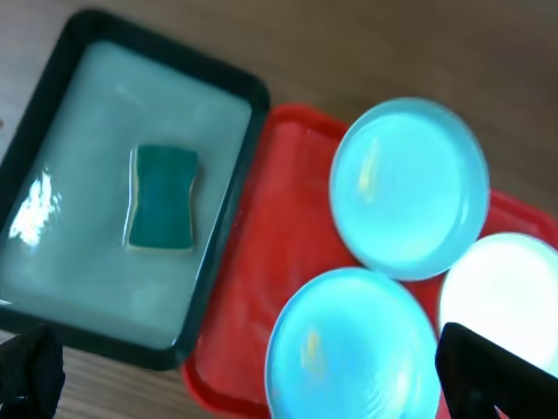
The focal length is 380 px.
lateral and vertical TCP move to the black tray at (92, 27): 14.0 centimeters to the left; 7.2 centimeters up
the green sponge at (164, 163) left-right relation to gripper: left
jaw tip to the red tray at (286, 246) distance: 28.4 centimeters
